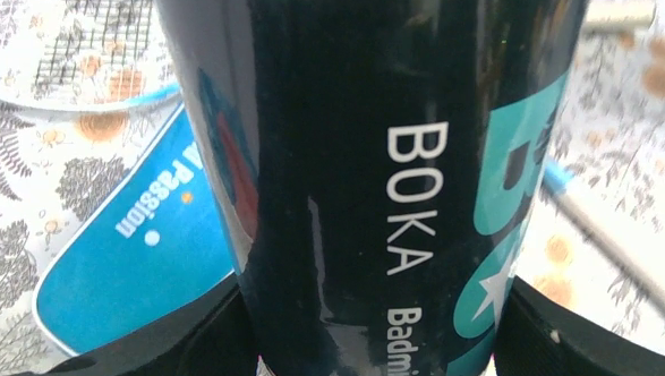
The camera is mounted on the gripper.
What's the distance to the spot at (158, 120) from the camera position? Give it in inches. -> 17.5
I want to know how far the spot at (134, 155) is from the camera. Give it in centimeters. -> 43.2
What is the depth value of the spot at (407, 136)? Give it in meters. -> 0.060
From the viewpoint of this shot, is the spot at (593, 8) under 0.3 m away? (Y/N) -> N
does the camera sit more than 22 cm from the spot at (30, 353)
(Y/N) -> Y
